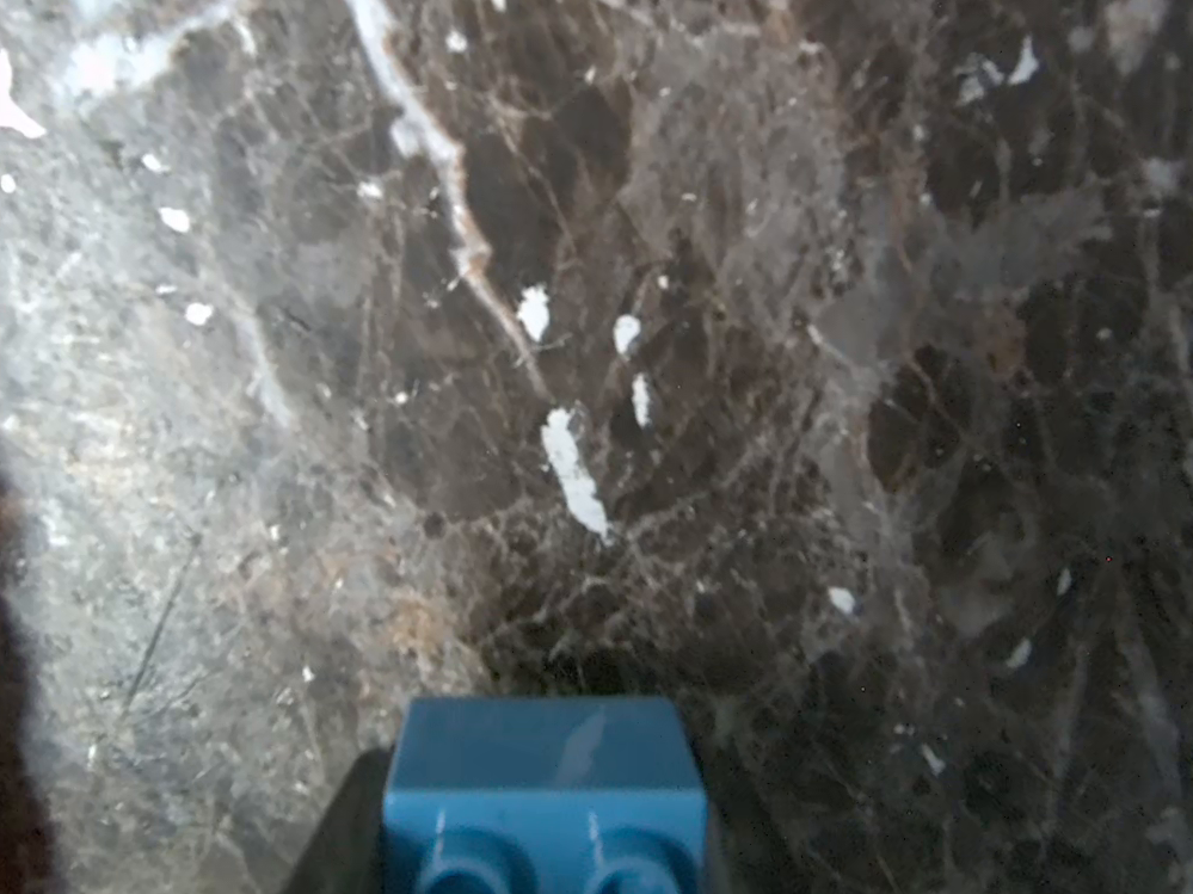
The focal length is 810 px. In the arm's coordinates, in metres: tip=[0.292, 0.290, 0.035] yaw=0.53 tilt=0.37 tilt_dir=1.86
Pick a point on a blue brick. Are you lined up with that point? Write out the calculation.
Blue brick: at (542, 836)
Where the gripper would land: (535, 791)
Gap right in the image ≈ -0.001 m
Gap up in the image ≈ 0.006 m, ignoring height (the point only appears below the landing spot because of the viewpoint)
Image right, in the arm's axes = (cos(yaw), sin(yaw)) = (cos(0.53), sin(0.53)) = (0.863, 0.506)
Image up, in the arm's axes = (-sin(yaw), cos(yaw)) = (-0.506, 0.863)
Move = gap right × image right + gap up × image up = -0.001 × (0.863, 0.506) + 0.006 × (-0.506, 0.863) = (-0.004, 0.005) m
Target = tip + move = (0.292, 0.290) + (-0.004, 0.005) = (0.288, 0.295) m
Distance to move = √((-0.004)² + 0.005²) = 0.006 m
Lined up (within 0.02 m)? 0.006 < 0.02, so yes
